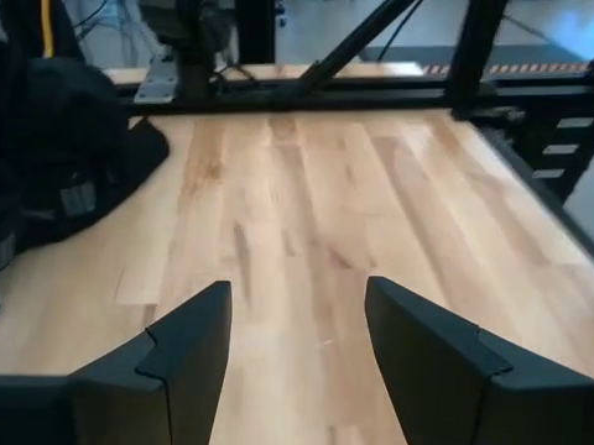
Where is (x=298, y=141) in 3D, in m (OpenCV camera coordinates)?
(0.001, -0.100, 0.500)

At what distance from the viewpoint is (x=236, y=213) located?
1.278 feet

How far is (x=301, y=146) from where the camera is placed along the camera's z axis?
0.49 m

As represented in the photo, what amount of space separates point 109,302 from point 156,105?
1.041ft

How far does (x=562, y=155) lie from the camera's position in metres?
0.63

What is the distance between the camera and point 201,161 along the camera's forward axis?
45.7 cm

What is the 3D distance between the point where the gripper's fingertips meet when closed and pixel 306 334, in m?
0.19

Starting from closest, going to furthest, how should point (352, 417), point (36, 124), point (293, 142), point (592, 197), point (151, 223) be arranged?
point (352, 417) < point (36, 124) < point (151, 223) < point (293, 142) < point (592, 197)

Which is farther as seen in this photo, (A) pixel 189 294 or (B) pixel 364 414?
(A) pixel 189 294

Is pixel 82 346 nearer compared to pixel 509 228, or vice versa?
pixel 82 346

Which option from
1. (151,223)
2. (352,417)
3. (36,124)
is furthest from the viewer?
(151,223)

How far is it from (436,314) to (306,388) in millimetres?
199

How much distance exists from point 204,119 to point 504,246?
1.267ft

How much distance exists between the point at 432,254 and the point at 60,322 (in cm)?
30.6

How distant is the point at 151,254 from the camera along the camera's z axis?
0.34 meters

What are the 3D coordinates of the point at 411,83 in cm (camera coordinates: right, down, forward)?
(16.6, -20.3, 59.9)

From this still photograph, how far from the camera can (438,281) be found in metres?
0.33

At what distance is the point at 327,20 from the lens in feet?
11.29

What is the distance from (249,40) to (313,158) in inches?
25.74

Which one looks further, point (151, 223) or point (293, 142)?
point (293, 142)

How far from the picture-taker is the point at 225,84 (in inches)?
22.25

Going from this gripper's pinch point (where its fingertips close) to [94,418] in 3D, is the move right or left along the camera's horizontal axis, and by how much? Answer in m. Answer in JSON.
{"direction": "left", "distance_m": 0.021}

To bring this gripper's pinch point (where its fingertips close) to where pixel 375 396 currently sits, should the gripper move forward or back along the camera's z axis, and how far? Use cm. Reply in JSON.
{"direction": "forward", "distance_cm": 14.7}

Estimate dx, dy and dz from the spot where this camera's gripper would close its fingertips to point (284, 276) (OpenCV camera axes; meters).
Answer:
(-0.013, 0.024, 0.220)

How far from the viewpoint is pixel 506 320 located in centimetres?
30.7

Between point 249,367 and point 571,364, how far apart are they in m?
0.22

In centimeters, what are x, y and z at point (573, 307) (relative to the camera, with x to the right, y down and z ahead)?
(21.1, 6.5, 32.0)
